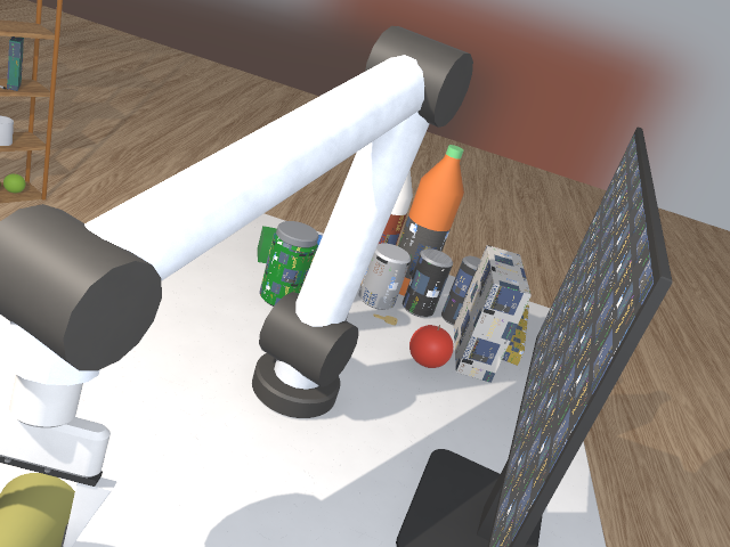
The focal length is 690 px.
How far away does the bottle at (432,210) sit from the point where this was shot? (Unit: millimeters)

About 1326 millimeters

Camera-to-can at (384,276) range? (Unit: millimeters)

About 1296 millimeters

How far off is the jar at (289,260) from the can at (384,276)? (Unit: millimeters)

About 203 millimeters

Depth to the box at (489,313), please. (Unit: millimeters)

About 1158 millimeters

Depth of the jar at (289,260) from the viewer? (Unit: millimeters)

About 1184 millimeters

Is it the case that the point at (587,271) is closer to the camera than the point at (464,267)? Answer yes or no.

Yes

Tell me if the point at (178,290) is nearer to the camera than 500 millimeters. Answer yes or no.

No

